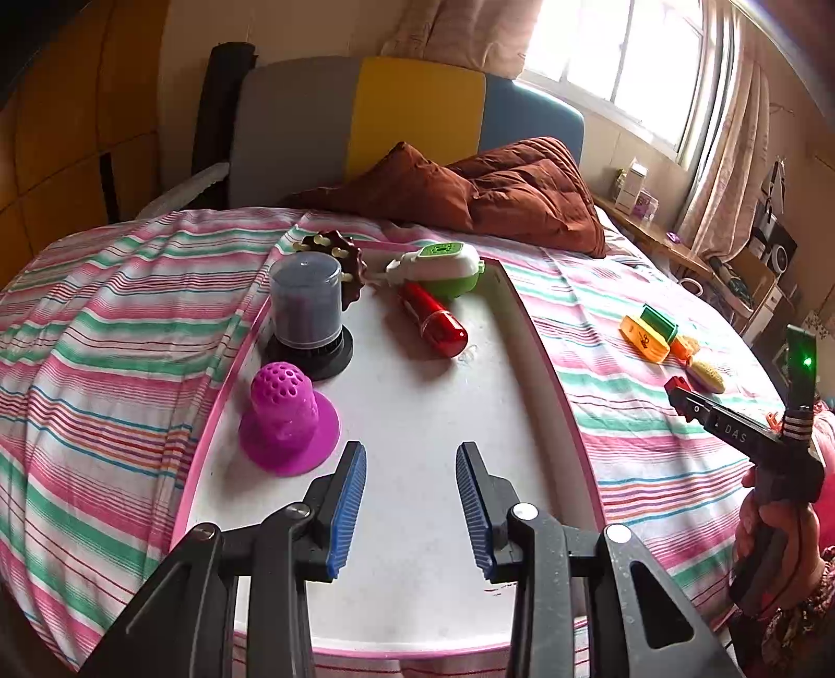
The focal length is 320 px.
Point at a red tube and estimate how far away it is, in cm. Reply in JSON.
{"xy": [439, 326], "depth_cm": 21.7}
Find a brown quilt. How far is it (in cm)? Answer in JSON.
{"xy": [526, 191], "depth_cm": 43.3}
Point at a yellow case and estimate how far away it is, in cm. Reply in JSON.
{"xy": [651, 344], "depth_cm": 29.6}
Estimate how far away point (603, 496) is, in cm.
16.4
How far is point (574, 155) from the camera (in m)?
0.804
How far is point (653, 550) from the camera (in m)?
0.135
